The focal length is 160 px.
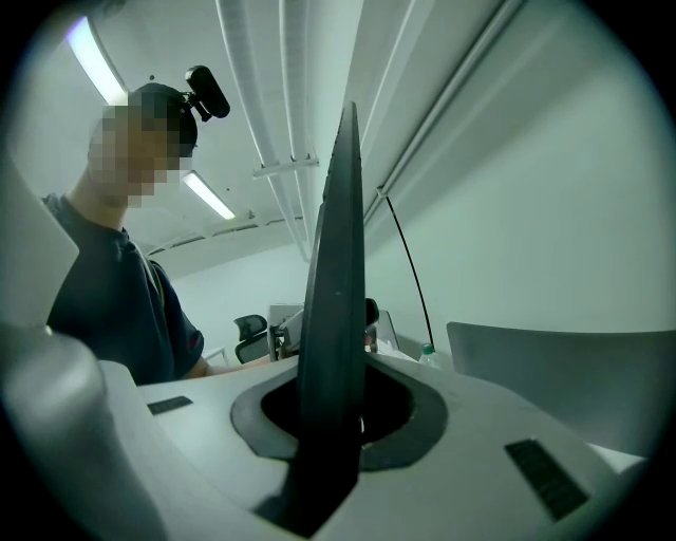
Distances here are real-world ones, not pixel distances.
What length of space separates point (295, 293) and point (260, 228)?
1.365 metres

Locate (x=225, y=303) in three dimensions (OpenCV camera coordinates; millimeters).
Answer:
(-1813, 537, 2290)

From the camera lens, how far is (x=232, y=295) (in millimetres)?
2358

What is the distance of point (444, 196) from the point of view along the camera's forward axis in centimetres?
56.6

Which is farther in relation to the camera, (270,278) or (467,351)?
(270,278)

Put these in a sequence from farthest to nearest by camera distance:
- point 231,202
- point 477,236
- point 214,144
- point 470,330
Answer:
1. point 231,202
2. point 214,144
3. point 477,236
4. point 470,330

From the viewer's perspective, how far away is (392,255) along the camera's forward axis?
3.611 feet

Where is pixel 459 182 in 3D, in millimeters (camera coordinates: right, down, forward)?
(471, -338, 471)

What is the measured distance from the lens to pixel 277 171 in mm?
902

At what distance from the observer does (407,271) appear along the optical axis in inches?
37.66

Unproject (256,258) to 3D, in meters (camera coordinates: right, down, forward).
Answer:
(-1.388, -0.221, 2.600)

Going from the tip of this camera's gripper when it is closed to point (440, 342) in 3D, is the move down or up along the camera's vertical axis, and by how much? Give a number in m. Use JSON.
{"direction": "down", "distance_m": 0.341}

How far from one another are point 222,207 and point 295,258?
1432 mm

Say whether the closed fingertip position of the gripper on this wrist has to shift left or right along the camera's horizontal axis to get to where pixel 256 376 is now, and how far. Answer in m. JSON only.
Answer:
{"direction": "left", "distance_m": 0.030}

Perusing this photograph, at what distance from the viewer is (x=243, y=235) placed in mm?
2640

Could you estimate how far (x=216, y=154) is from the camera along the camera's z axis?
50.59 inches

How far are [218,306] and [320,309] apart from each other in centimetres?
296.5

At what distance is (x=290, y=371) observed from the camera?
0.069m

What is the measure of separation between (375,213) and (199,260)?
2.972 metres

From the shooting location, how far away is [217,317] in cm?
220.5

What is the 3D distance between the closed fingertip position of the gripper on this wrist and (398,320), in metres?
1.203

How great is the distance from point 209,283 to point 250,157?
207.1cm

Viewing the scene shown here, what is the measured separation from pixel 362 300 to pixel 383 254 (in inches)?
47.58

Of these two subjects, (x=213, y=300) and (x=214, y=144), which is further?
(x=213, y=300)

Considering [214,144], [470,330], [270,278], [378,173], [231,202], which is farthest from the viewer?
[270,278]

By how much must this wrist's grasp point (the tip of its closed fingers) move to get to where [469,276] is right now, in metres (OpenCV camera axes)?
(0.540, -0.032, 0.423)
